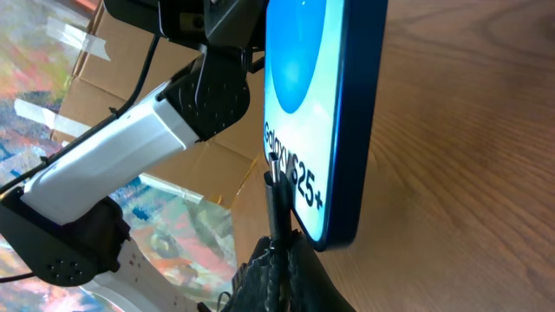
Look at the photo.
camera-to-spot at pixel (173, 166) distance ... 95.8 centimeters.
depth at the spot at pixel (500, 198) ... 28.6 centimeters.
the spot at pixel (151, 83) depth ... 81.1 centimeters.
